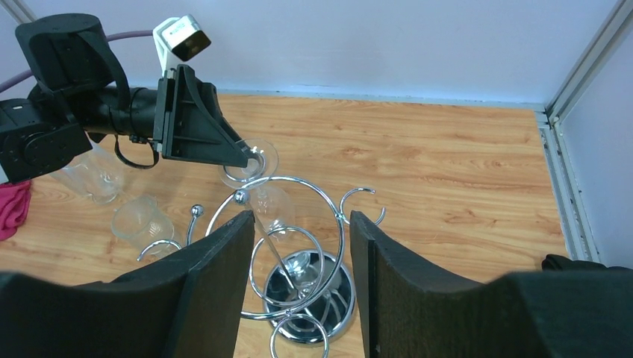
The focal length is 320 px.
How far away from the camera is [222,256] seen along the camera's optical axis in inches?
3.75

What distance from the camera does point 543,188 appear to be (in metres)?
0.562

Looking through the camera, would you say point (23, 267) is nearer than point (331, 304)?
No

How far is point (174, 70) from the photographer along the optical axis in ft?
1.126

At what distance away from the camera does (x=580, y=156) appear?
23.91 inches

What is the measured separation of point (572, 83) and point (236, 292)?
0.768m

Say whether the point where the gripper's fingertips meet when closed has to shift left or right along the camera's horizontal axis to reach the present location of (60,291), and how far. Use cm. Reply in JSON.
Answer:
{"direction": "left", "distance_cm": 2.5}

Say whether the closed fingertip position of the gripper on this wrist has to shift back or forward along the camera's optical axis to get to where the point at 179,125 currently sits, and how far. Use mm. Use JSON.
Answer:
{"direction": "forward", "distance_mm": 198}

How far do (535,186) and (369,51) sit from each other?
0.406m

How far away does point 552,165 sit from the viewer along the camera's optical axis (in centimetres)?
61.7

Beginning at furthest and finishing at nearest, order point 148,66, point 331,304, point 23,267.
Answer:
point 148,66, point 23,267, point 331,304

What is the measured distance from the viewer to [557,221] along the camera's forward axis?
20.70 inches

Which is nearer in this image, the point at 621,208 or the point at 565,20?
the point at 621,208

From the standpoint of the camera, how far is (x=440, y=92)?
2.340ft

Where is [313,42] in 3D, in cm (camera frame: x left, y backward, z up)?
(-0.1, -67.3, 28.4)

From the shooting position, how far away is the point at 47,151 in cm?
31.9

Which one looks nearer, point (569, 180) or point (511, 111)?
point (569, 180)

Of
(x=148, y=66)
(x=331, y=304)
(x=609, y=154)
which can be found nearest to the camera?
(x=331, y=304)

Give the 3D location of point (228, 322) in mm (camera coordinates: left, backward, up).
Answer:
(27, -103, -47)

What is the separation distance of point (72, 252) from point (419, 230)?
2.095ft

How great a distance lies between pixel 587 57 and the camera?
57.7 centimetres

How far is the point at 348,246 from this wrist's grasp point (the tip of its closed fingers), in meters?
0.413

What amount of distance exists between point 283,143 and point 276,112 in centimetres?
9.8

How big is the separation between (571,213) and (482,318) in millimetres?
699

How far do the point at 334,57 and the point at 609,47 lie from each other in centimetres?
48.3

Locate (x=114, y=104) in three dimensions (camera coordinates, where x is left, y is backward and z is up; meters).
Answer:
(0.221, -0.353, 0.081)

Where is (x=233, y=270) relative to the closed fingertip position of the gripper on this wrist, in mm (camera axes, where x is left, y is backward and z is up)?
(21, 41, -12)
